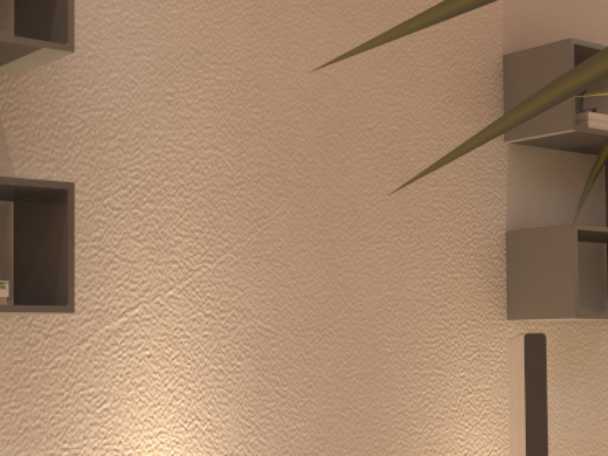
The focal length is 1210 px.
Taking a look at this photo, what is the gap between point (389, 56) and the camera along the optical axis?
11.1 feet

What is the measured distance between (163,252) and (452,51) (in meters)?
1.16

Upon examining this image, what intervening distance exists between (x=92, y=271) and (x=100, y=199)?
0.55ft

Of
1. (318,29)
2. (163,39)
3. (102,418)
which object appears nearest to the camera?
(102,418)

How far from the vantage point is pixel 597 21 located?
3966mm

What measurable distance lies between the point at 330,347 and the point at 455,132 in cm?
77

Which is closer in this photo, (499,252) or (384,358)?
(384,358)

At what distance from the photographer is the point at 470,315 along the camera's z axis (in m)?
3.50

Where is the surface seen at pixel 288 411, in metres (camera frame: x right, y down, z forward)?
(-0.04, 0.46, 3.05)

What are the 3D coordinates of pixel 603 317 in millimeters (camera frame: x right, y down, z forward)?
(849, 254, 3471)

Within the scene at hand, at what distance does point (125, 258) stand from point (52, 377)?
0.33m

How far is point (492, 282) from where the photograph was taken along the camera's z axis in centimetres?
356

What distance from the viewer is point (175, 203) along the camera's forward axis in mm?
2893

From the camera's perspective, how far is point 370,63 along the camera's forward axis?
3327mm

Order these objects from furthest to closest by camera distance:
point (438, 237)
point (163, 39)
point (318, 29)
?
point (438, 237) > point (318, 29) > point (163, 39)

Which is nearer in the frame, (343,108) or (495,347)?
(343,108)

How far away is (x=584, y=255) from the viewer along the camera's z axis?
384cm

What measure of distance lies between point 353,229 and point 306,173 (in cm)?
21

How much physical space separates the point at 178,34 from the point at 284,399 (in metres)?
0.94

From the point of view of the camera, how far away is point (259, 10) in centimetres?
310

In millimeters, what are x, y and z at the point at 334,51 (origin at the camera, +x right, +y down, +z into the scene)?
(81, -466, 3249)

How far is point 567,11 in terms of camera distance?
387 cm

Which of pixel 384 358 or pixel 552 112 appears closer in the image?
pixel 384 358
